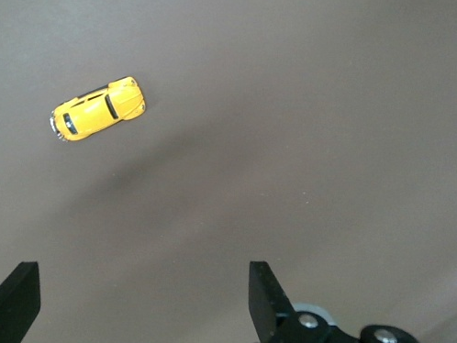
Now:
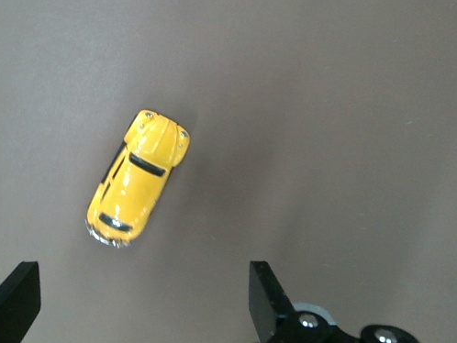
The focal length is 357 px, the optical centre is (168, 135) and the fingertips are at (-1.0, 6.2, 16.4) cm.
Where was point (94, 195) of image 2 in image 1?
[67, 102]
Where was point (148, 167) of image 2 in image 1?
[111, 108]
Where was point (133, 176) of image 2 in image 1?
[100, 106]
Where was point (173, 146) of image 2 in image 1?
[132, 109]
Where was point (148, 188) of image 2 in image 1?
[102, 118]
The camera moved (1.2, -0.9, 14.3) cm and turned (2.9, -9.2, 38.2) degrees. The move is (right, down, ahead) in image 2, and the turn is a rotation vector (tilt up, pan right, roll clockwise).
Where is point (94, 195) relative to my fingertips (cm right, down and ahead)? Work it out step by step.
In image 1: (67, 102)
Lens distortion: small
Without the rotation = (67, 102) rotated by (-2.9, 9.2, -38.2) degrees = (130, 169)
Shift in x = 130 - 94 = 36 px
Pixels from centre = 130 - 168 = -38 px
Depth = (focal length * move right - pixels from centre * move ahead) / shift = (357 * 1.2 - (-38) * 14.3) / 36 = (428.4 - (-543.4)) / 36 = 971.8 / 36 = 27.0 cm
Right of the camera = (x - centre x) * depth / focal length = (94 - 168) * 27.0 / 357 = -5.6 cm
Down from the camera = (y - centre y) * depth / focal length = (195 - 135) * 27.0 / 357 = 4.5 cm
From the fingertips = (right, down, depth) - fingertips = (-5.6, 4.5, 27.0) - (-1.0, 6.2, 16.4) = (-4.6, -1.7, 10.6) cm
Between the fingers? no
